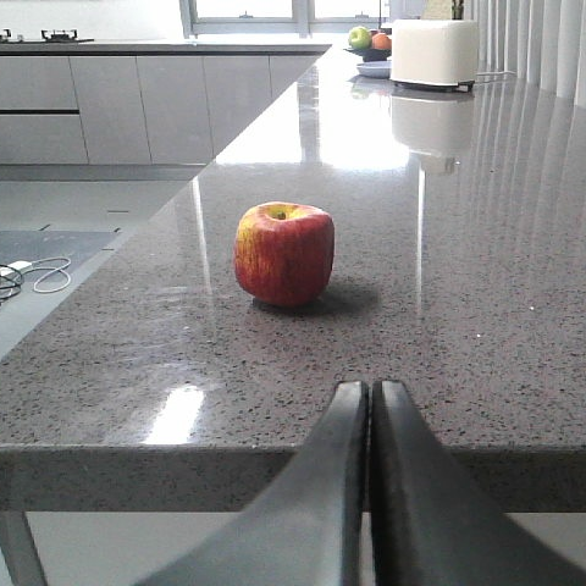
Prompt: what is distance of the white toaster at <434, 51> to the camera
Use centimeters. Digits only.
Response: 150.2

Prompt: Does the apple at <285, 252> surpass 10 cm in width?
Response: no

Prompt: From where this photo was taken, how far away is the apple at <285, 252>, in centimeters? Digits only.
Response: 39.2

